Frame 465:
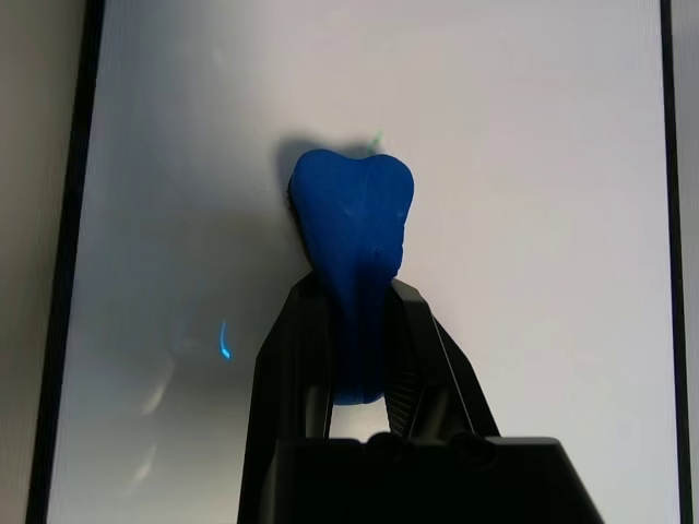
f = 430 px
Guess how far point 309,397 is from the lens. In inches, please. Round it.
about 3 inches
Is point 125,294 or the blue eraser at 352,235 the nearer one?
the blue eraser at 352,235
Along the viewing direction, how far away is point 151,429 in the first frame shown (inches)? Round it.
about 6 inches
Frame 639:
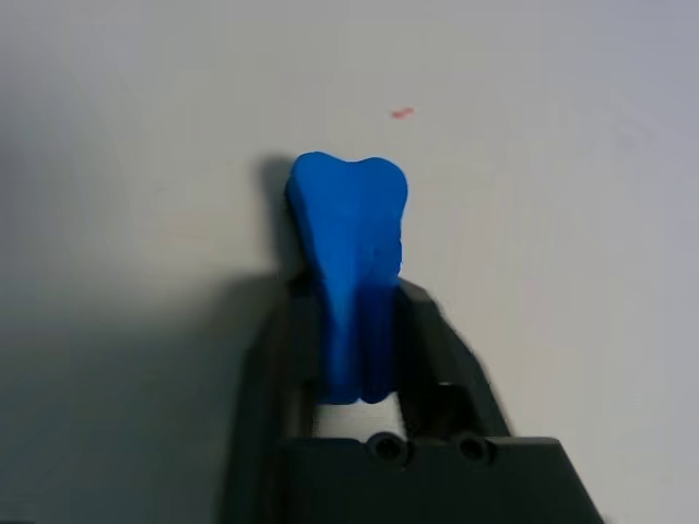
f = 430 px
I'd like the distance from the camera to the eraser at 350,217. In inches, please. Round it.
about 5 inches
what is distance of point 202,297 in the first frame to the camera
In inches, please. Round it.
about 6 inches
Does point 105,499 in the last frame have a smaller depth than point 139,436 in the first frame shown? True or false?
true
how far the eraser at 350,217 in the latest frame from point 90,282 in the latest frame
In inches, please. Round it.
about 3 inches
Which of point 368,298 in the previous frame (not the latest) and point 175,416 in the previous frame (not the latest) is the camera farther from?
point 175,416 in the previous frame (not the latest)
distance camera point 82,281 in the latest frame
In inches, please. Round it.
about 5 inches
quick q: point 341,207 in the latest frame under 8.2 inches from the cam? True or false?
true
